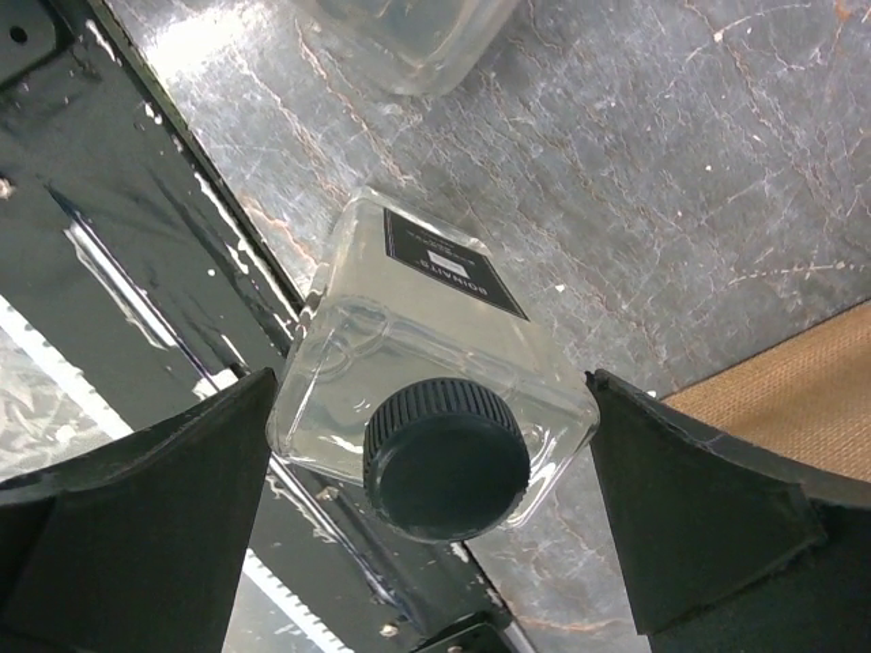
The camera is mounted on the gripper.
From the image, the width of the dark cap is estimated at 3.5 cm.
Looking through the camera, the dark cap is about 11.0 cm away.
